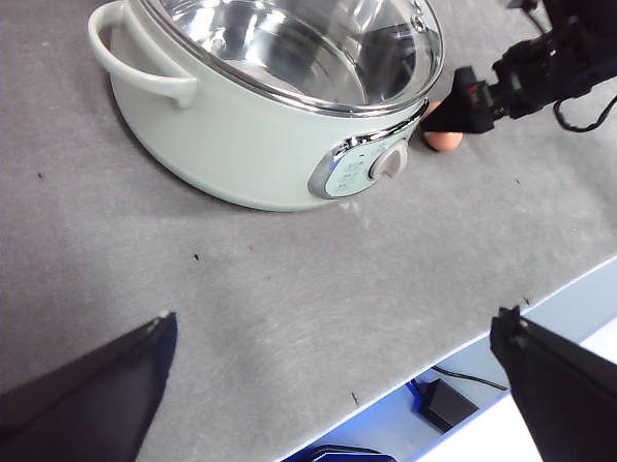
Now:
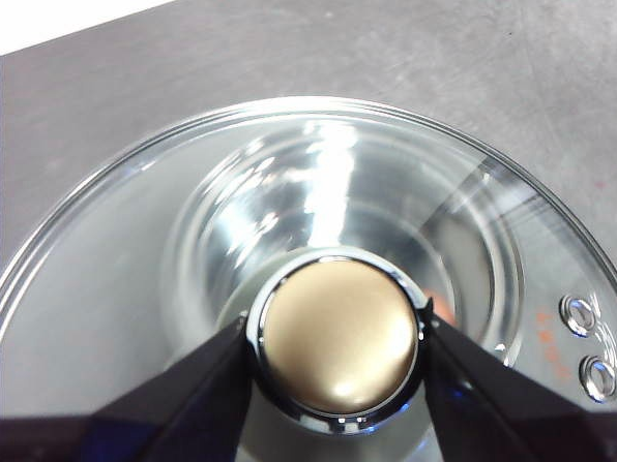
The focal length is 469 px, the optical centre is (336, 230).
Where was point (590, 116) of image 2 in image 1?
[491, 51]
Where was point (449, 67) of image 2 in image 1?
out of view
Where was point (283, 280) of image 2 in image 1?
out of view
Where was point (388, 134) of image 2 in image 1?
out of view
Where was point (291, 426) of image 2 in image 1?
out of view
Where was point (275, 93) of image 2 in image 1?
out of view
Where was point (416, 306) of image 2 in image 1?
moved
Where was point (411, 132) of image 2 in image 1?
out of view
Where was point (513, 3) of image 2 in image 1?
out of view
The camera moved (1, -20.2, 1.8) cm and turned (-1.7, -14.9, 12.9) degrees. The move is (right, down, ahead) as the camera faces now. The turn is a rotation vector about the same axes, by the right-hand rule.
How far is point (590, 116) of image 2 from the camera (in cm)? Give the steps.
In image 1: (491, 51)
Lens distortion: small
Corrected for the turn = (491, 51) rotated by (1.7, 14.9, -12.9) degrees = (590, -37)
Shift in y = -37 - 116 = -153 px
Pixels from centre = -37 - 230 = -267 px
Depth = (focal length * move down - pixels from centre * move ahead) / shift = (469 * (-20.2) - (-267) * 1.8) / (-153) = (-9473.8 - (-480.6)) / (-153) = -8993.2 / (-153) = 58.8 cm
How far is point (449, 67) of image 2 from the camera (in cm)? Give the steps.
In image 1: out of view, so can't triangulate
Depth ~ 62.1 cm
